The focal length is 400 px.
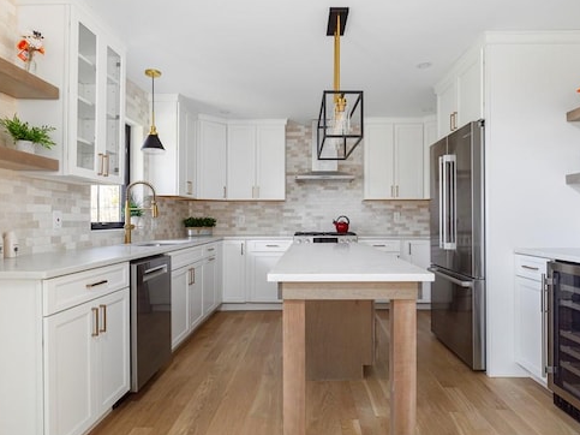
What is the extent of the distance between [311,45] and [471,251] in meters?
1.99

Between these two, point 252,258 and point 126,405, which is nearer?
point 126,405

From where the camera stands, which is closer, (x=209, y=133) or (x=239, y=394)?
(x=239, y=394)

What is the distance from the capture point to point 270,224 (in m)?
5.69

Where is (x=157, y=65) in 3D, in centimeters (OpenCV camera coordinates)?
(-116, -134, 351)

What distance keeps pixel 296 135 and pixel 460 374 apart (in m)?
3.75

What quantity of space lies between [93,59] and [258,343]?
269 centimetres

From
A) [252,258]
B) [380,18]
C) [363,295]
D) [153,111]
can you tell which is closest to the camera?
[363,295]

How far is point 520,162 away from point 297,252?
1769mm

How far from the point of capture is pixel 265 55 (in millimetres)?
3310

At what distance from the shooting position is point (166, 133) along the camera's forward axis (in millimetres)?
4372

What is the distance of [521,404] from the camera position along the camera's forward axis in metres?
2.52

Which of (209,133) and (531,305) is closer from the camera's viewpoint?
(531,305)

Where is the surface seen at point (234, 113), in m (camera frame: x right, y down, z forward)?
(-0.70, -1.31, 5.05)

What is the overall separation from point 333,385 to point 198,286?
182 centimetres

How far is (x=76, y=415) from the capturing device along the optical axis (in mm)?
1912

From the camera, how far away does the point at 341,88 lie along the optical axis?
4.11 m

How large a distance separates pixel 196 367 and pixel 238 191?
2.67 meters

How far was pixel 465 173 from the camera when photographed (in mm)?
3194

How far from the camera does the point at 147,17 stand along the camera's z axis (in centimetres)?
266

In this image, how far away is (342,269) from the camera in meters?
1.82

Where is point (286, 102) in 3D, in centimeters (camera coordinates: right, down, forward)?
(-4, -132, 461)

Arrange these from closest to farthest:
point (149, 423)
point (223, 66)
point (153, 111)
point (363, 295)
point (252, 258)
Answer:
point (363, 295) < point (149, 423) < point (223, 66) < point (153, 111) < point (252, 258)
